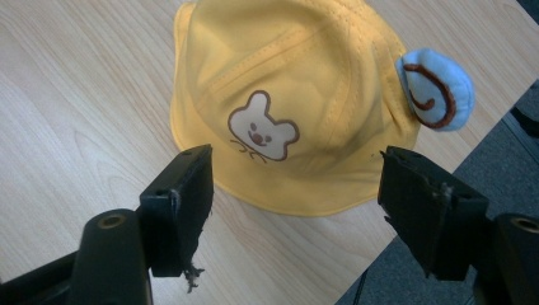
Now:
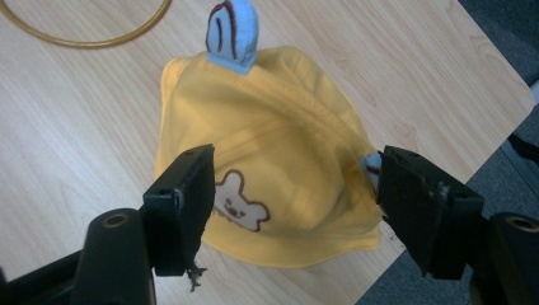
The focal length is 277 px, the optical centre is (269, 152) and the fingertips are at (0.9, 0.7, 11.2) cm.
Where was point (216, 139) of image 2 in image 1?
[239, 59]
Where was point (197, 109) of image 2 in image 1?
[217, 33]
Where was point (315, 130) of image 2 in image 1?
[350, 24]
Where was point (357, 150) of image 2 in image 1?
[393, 48]
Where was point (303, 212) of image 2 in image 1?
[335, 125]
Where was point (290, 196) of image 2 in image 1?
[320, 110]
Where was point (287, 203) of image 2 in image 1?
[318, 118]
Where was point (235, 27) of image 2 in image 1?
out of view
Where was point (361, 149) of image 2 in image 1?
[397, 46]
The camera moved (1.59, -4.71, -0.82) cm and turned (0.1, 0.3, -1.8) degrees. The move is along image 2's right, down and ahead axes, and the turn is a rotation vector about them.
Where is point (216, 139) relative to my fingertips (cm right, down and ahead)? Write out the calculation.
Same point in image 1: (239, 59)
Lens distortion: small
Without the rotation = (239, 59) rotated by (-0.1, -0.3, 1.8) degrees = (240, 59)
Disparity in y = 59 - 139 = -80 px
Pixels from centre = 59 - 152 = -93 px
Depth = (focal length * move down - pixels from centre * move ahead) / disparity = (277 * (-4.71) - (-93) * (-0.82)) / (-80) = (-1304.67 - 76.26) / (-80) = -1380.93 / (-80) = 17.3 cm
Right of the camera = (x - centre x) * depth / focal length = (216 - 269) * 17.3 / 277 = -3.3 cm
Down from the camera = (y - centre y) * depth / focal length = (139 - 152) * 17.3 / 277 = -0.8 cm
From the fingertips = (right, down, depth) - fingertips = (-3.3, -0.8, 17.3) - (0.9, 0.7, 11.2) = (-4.2, -1.5, 6.1) cm
Between the fingers? no
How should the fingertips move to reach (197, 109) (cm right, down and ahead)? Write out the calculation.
Same point in image 1: (217, 33)
Lens distortion: small
Without the rotation = (217, 33) rotated by (-0.1, -0.3, 1.8) degrees = (219, 32)
Disparity in y = 32 - 109 = -77 px
Pixels from centre = 32 - 152 = -120 px
Depth = (focal length * move down - pixels from centre * move ahead) / disparity = (277 * (-4.71) - (-120) * (-0.82)) / (-77) = (-1304.67 - 98.4) / (-77) = -1403.07 / (-77) = 18.2 cm
Right of the camera = (x - centre x) * depth / focal length = (197 - 269) * 18.2 / 277 = -4.7 cm
Down from the camera = (y - centre y) * depth / focal length = (109 - 152) * 18.2 / 277 = -2.8 cm
From the fingertips = (right, down, depth) - fingertips = (-4.7, -2.8, 18.2) - (0.9, 0.7, 11.2) = (-5.6, -3.5, 7.0) cm
Between the fingers? no
